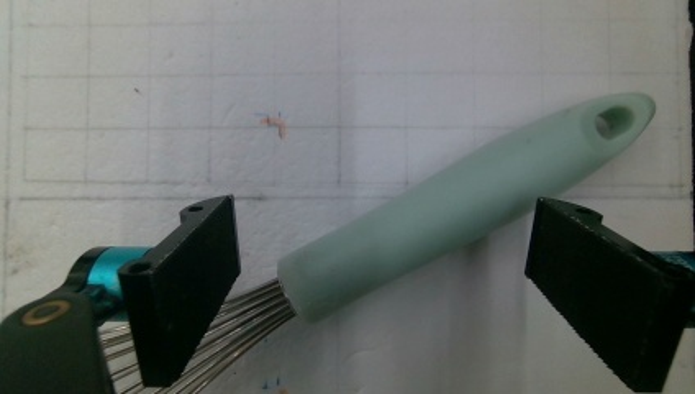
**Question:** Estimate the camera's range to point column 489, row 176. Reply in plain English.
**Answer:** From where the picture was taken, point column 489, row 176 is about 108 mm away.

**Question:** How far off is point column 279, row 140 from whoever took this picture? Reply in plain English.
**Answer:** From the lens, point column 279, row 140 is about 130 mm away.

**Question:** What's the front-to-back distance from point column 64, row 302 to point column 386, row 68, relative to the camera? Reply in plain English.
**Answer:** Seen from the camera, point column 386, row 68 lies further off than point column 64, row 302 by about 68 mm.

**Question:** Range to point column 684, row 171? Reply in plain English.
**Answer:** The depth at point column 684, row 171 is 124 mm.

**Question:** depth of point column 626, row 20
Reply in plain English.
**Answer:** In this image, the depth of point column 626, row 20 is roughly 127 mm.

